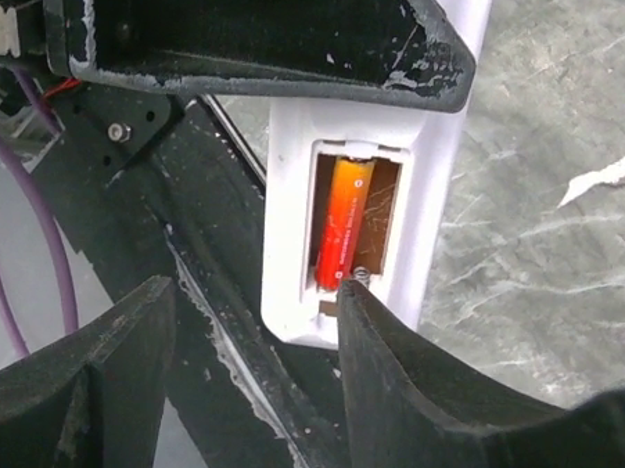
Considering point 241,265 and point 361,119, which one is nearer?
point 361,119

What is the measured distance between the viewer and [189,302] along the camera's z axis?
0.334 m

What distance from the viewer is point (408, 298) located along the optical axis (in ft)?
0.577

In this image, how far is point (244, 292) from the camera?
32.6 cm

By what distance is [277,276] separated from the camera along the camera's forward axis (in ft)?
0.576

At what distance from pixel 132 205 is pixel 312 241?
0.210 metres

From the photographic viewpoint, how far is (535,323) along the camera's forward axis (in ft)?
0.890

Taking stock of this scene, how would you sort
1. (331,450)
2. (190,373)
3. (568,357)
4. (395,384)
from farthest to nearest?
(190,373) → (331,450) → (568,357) → (395,384)

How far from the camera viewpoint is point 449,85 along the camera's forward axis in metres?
0.128

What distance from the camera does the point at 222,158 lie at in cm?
32.6

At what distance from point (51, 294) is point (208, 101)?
0.163 m

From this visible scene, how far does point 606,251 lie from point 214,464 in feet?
0.743

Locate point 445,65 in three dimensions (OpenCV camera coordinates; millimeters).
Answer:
(28, -35, 126)

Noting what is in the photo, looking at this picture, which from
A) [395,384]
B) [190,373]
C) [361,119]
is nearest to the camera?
[395,384]

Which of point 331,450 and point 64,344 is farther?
point 331,450

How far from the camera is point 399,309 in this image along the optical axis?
17.7 cm

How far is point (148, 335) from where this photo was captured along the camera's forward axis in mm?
120

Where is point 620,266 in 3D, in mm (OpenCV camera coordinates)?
(127, 13, 257)

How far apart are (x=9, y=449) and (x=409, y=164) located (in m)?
0.112

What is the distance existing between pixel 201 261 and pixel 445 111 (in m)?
0.224

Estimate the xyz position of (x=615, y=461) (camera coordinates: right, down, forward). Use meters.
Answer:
(0.016, 0.012, 0.033)

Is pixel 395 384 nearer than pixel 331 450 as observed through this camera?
Yes

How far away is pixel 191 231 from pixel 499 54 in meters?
0.182
